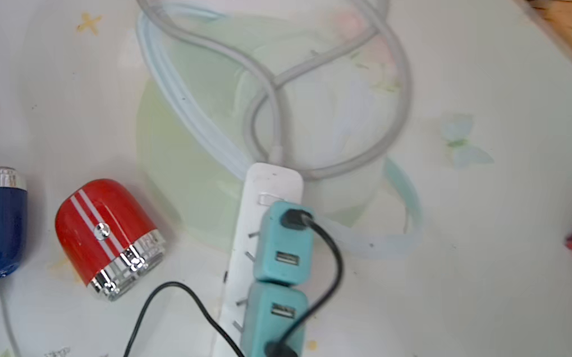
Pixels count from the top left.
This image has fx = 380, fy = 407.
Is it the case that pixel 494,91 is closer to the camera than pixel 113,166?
No.
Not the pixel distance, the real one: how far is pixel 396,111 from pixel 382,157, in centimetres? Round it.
Estimated: 4 cm.
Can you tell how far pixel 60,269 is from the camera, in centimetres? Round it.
Maybe 24 cm.
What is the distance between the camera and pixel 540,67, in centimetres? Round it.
About 36 cm.
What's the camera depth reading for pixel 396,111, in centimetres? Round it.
The camera is 32 cm from pixel 396,111.
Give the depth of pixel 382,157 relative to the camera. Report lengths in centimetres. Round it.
It's roughly 31 cm from the lens.
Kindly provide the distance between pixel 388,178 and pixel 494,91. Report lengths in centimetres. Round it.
12 cm or so.
